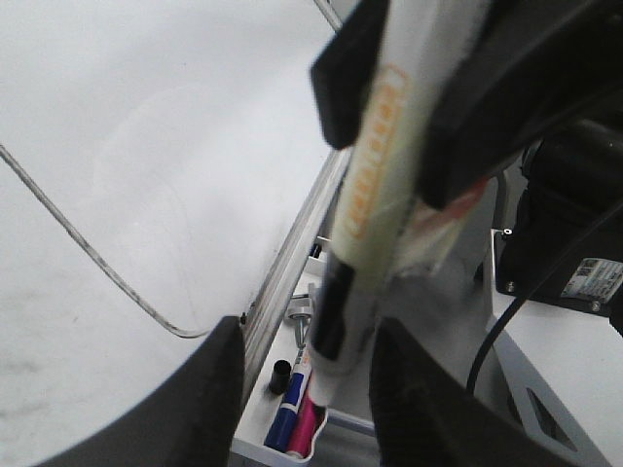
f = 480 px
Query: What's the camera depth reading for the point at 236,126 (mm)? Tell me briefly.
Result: It's 308 mm away.
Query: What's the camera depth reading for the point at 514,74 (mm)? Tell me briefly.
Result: It's 74 mm away.
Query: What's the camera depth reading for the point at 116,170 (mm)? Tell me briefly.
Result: It's 226 mm away.
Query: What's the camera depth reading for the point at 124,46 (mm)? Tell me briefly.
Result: It's 253 mm away.
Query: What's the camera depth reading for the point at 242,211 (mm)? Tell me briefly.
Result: It's 289 mm away.
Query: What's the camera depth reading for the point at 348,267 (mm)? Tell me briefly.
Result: It's 98 mm away.
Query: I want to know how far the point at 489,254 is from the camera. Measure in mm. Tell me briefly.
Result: 480 mm from the camera.
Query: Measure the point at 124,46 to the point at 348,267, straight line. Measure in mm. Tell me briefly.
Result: About 212 mm.
